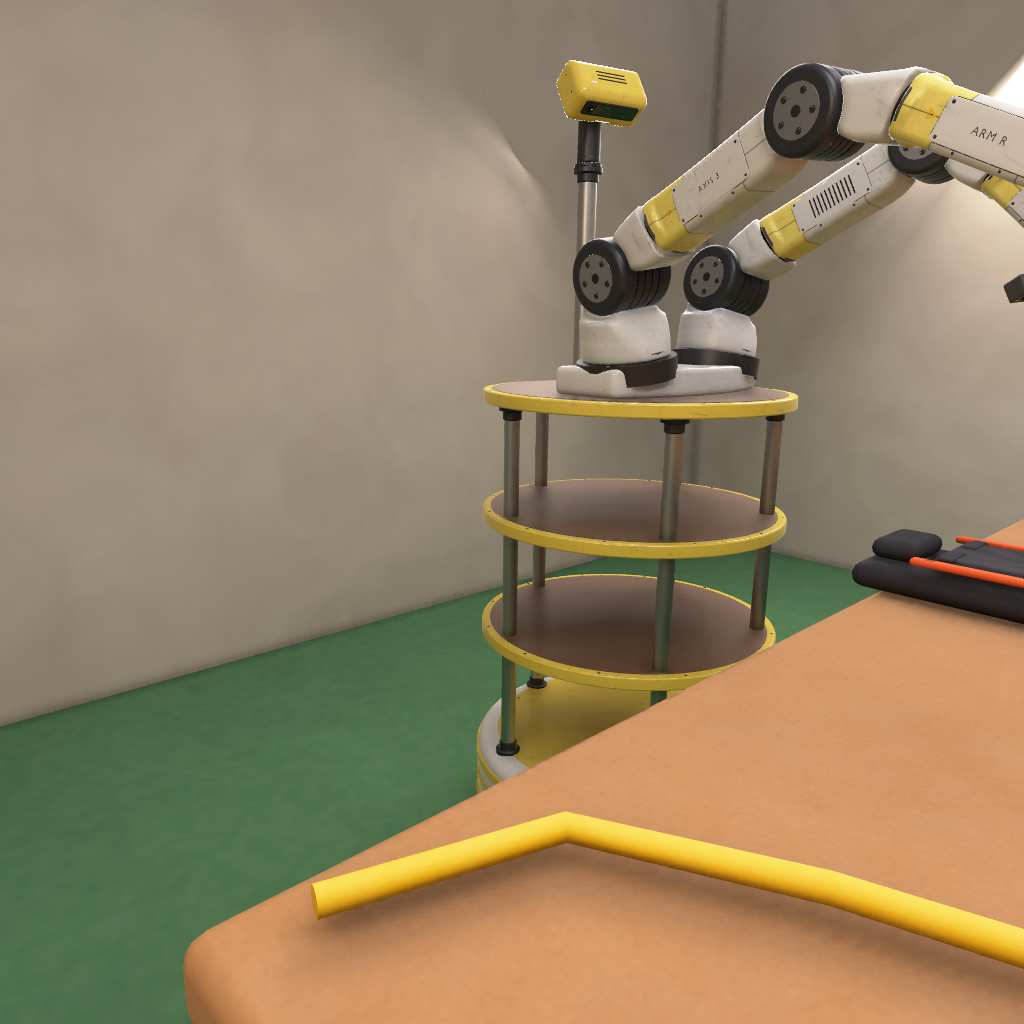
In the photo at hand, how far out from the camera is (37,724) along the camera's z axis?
2.044 meters

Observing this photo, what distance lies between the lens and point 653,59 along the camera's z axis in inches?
128.96

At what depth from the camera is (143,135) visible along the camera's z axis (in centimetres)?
202.6

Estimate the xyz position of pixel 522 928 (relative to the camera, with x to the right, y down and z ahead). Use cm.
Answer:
(0.5, 20.2, 38.5)

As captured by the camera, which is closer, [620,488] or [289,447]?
[620,488]

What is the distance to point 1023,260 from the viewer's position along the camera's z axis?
283.0 cm

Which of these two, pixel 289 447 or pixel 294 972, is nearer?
pixel 294 972

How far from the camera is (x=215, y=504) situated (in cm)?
232.1

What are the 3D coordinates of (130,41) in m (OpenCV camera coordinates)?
(-0.949, -1.171, 1.970)

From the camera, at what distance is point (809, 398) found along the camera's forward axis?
3.485 metres

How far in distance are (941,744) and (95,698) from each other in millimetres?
2204

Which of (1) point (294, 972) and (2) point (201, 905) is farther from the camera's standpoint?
(2) point (201, 905)

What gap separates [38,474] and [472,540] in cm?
149.1

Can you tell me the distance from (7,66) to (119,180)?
12.17 inches

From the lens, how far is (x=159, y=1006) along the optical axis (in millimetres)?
1199

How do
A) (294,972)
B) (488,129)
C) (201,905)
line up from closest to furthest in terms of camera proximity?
(294,972) → (201,905) → (488,129)

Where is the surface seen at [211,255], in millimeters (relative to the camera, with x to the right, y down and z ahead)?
(-832, -710, 2192)

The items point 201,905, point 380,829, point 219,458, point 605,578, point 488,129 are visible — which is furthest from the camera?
point 488,129

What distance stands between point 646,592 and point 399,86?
181.8 centimetres

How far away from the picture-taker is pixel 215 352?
2.246 m

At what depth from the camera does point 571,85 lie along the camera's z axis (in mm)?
1395

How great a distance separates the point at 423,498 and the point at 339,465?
372 mm

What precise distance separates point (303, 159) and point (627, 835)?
2358mm
